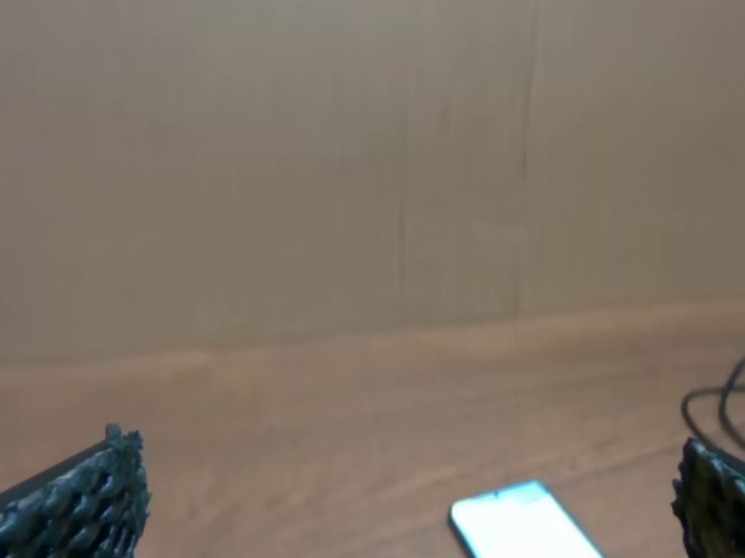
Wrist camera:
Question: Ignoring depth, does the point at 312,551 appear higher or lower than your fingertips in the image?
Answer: lower

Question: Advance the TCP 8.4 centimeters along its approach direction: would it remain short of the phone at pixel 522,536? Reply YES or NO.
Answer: YES

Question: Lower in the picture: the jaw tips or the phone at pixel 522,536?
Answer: the phone at pixel 522,536

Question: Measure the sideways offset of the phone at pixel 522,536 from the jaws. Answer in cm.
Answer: right by 6.9 centimeters

